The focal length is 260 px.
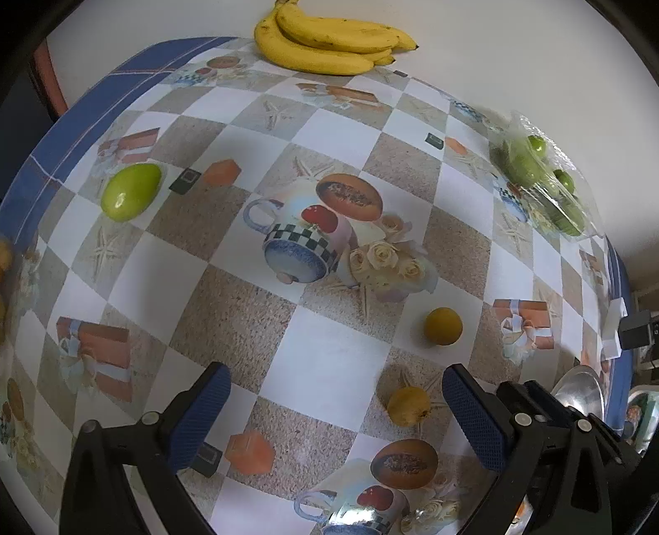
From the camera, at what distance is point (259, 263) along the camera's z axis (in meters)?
0.163

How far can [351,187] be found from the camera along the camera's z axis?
0.194 meters

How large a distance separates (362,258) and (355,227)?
0.025m

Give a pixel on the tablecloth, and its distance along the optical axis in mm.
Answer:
(330, 363), 148 mm

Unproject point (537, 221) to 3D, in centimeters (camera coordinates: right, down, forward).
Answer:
(25.0, -6.2, 23.1)

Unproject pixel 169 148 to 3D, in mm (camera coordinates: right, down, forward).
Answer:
(-149, -114, 185)

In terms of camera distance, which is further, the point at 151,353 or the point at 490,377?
the point at 490,377

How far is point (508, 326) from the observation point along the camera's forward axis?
17.6 centimetres

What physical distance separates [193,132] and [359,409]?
270 mm

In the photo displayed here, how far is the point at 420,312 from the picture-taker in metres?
0.168

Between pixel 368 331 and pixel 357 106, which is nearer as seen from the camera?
pixel 368 331

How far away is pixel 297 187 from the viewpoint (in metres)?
0.187

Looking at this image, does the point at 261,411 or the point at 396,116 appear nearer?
the point at 261,411

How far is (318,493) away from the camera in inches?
4.48

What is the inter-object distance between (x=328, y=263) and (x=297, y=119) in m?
0.150

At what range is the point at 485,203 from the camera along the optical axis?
217mm

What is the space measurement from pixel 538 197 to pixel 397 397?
0.296 metres

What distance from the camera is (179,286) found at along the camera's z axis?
14.9 cm
